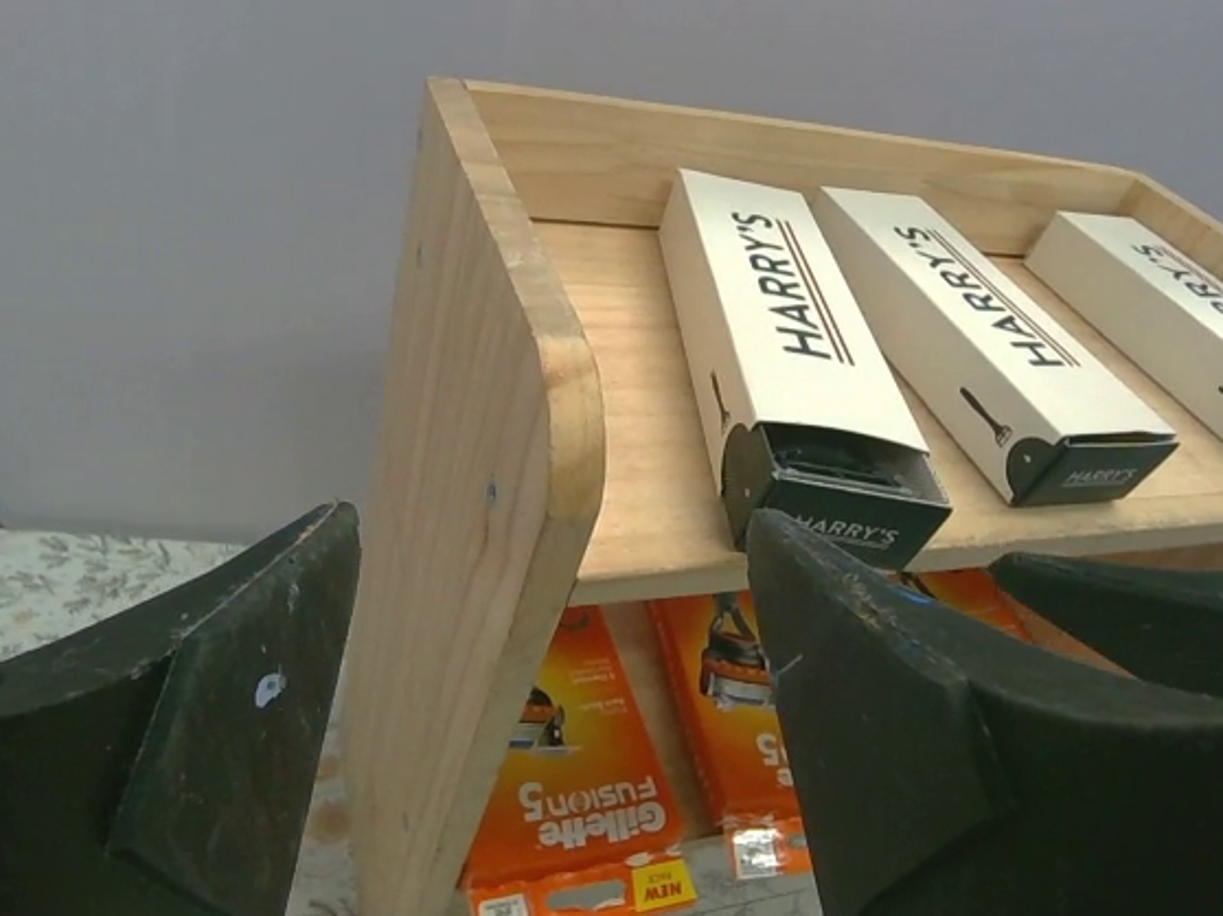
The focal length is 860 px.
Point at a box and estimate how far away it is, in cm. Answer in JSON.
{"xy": [1037, 410], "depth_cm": 28.4}
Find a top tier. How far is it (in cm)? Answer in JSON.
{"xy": [568, 174], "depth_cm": 35.5}
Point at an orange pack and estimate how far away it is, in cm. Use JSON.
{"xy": [573, 853], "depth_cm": 36.1}
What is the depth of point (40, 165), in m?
0.513
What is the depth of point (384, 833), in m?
0.437
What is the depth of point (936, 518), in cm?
23.8
